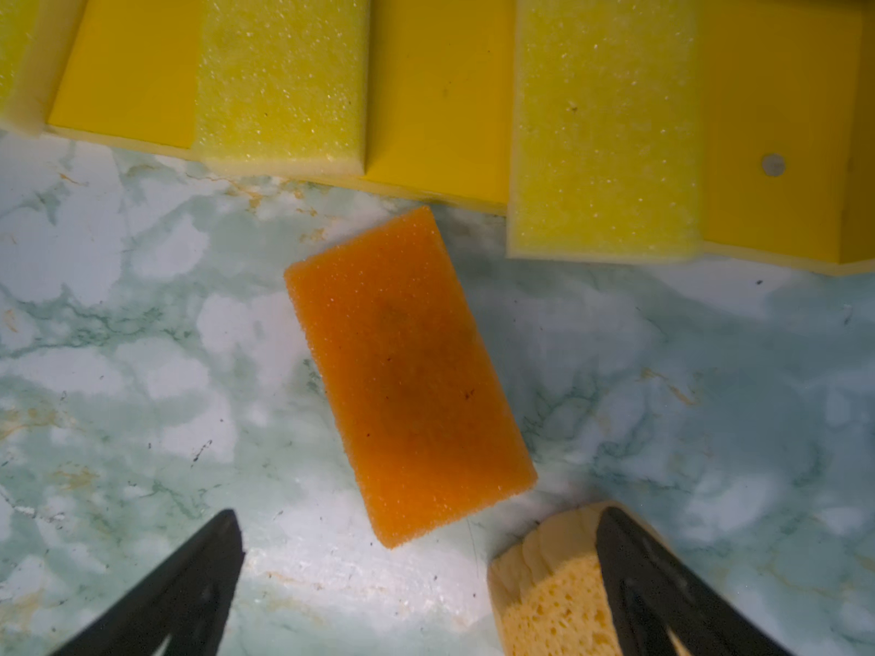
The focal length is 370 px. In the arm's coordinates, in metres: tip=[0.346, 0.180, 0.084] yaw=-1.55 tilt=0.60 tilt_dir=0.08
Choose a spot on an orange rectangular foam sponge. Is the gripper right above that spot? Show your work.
Orange rectangular foam sponge: at (423, 417)
Where the gripper would land: (414, 473)
Offset right in the image ~ 0.003 m
Offset up in the image ~ 0.021 m
Image right, in the arm's axes = (cos(yaw), sin(yaw)) = (cos(-1.55), sin(-1.55)) = (0.021, -1.000)
Image up, in the arm's axes = (-sin(yaw), cos(yaw)) = (1.000, 0.021)
Move = offset right * image right + offset up * image up = 0.003 * (0.021, -1.000) + 0.021 * (1.000, 0.021) = (0.021, -0.003) m
Target = tip + move = (0.346, 0.180) + (0.021, -0.003) = (0.367, 0.177) m
Distance to move = sqrt(0.021**2 + (-0.003)**2) = 0.021 m
Lined up (within 0.02 m)? 0.021 >= 0.02, so no
